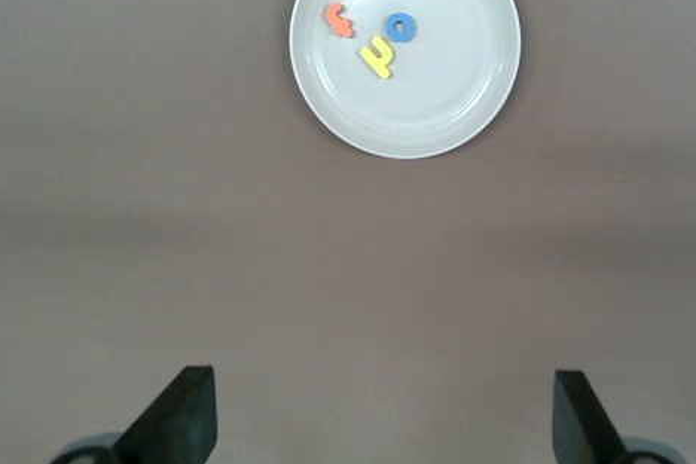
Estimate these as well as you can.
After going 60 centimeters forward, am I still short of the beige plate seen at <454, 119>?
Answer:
no
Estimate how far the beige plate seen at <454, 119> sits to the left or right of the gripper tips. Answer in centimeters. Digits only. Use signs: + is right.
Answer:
3.8
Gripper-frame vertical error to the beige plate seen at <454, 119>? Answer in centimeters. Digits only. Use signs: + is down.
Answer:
-6.6
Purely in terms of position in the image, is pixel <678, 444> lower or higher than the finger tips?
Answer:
lower
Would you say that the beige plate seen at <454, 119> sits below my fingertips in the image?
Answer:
no
